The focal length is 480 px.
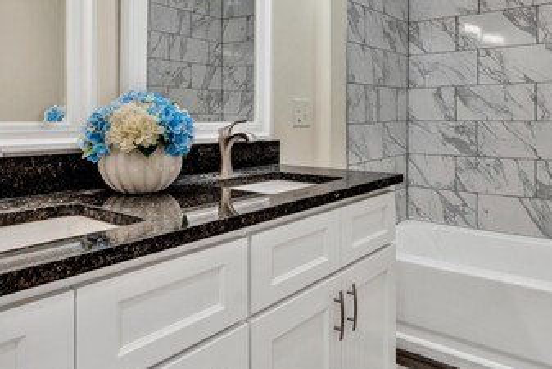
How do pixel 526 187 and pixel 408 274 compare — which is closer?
pixel 408 274

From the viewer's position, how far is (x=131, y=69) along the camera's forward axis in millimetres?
1436

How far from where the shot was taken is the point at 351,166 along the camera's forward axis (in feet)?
7.99

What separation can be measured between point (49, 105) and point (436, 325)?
5.97 feet

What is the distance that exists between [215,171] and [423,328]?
4.02ft

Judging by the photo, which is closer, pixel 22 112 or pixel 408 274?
pixel 22 112

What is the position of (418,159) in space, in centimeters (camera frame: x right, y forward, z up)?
(89, 300, 17)

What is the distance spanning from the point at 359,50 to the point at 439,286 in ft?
3.96

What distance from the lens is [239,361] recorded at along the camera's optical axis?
108cm

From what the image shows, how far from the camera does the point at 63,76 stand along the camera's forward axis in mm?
1301

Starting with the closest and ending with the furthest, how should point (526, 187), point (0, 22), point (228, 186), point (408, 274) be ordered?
point (0, 22)
point (228, 186)
point (408, 274)
point (526, 187)

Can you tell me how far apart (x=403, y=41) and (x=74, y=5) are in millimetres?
2128

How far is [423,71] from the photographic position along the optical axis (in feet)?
9.53

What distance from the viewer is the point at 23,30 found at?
1212mm

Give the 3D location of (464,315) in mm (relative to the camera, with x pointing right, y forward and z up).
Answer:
(806, 2130, -548)

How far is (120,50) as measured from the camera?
55.9 inches

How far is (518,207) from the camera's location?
2.69 m

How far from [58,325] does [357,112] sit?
6.49 feet

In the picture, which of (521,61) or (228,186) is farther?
(521,61)

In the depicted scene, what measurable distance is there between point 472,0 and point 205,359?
8.34ft

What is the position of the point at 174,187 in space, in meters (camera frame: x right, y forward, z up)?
(-0.30, 1.44, 0.00)

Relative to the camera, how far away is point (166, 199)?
1.25 meters

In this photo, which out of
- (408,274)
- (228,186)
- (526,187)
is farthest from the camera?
(526,187)
